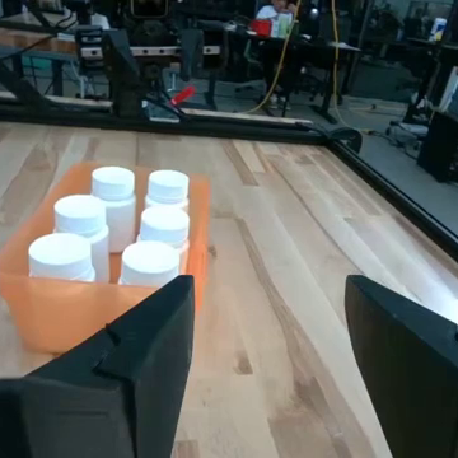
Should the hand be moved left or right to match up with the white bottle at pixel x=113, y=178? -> left
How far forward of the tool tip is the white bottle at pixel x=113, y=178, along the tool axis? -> 23.2 cm
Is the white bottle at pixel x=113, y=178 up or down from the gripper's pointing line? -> down
